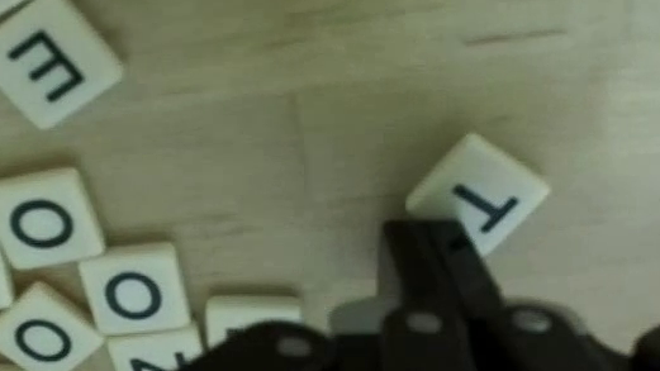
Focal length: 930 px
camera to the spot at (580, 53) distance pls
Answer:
15.9 cm
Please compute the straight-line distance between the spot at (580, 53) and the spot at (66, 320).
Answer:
10.8 cm
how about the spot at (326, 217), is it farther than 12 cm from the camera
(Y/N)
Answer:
Y
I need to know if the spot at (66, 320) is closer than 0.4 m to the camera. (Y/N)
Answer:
Y
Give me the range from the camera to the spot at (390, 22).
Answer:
15.4 cm
